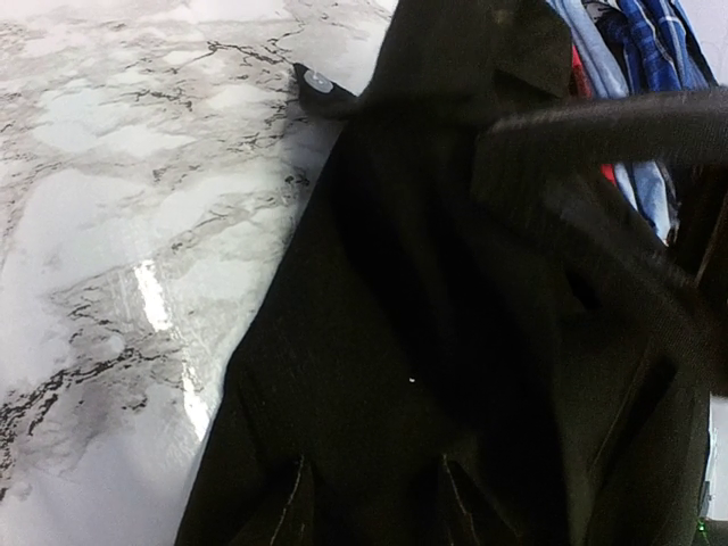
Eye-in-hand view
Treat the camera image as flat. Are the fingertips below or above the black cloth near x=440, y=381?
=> below
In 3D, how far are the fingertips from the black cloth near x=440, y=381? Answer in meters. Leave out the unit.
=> 0.04
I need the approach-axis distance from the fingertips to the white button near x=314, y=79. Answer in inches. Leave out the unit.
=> 3
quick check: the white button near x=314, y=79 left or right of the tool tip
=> left
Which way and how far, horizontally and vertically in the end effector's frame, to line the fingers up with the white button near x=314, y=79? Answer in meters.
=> left by 0.02, up by 0.10
